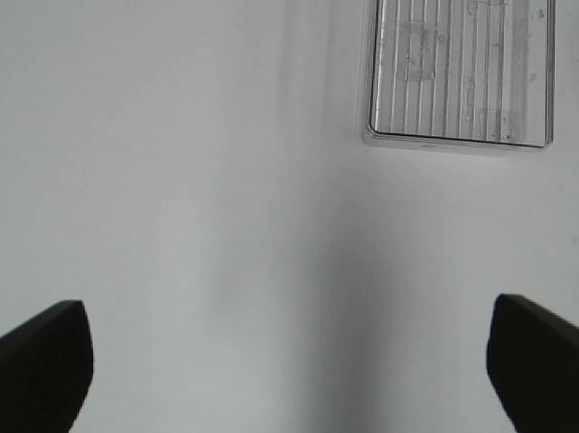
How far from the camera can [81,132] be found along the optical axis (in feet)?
1.26

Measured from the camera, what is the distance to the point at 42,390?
0.327ft

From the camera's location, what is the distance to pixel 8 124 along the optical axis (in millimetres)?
380

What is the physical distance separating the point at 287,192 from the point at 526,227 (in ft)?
0.63

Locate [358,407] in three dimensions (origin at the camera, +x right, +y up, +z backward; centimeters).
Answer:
(5.2, -14.2, -37.5)

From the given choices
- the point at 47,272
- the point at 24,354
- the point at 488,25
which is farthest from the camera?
the point at 488,25

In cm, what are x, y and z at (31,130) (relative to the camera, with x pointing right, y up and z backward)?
(-19.7, 6.6, -38.1)

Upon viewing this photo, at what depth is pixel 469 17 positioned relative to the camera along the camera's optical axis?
409mm

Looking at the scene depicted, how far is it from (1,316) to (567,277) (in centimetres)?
43.1

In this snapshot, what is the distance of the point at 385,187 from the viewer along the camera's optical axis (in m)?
0.39

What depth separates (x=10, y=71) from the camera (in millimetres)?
383

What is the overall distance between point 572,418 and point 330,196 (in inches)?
11.95

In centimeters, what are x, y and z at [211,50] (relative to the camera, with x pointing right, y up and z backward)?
(-6.3, 13.3, -39.4)

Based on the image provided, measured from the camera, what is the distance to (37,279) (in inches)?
14.62

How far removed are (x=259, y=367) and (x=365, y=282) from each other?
0.10m

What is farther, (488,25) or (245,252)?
(488,25)

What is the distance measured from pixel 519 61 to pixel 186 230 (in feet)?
1.00

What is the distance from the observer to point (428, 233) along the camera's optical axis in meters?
0.39

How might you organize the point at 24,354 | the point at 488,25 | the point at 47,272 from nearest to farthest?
the point at 24,354, the point at 47,272, the point at 488,25

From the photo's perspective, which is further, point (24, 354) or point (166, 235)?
point (166, 235)

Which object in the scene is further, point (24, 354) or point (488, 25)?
point (488, 25)

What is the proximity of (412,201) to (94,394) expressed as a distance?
279 mm

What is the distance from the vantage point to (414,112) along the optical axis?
40.0 cm
